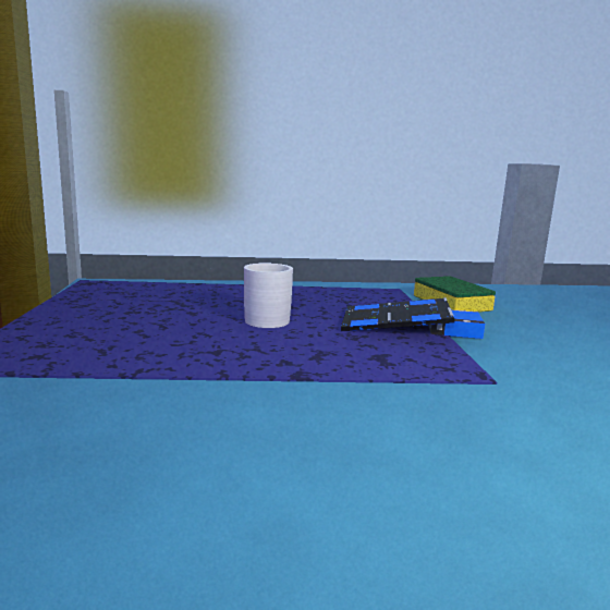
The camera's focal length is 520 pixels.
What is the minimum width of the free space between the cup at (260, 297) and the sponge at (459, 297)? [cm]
22

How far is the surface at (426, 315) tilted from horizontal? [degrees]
10

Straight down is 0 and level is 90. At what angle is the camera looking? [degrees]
75

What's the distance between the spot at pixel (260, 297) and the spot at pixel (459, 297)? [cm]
27

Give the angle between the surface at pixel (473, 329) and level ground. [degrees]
90

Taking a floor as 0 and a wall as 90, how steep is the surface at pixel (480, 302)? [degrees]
88

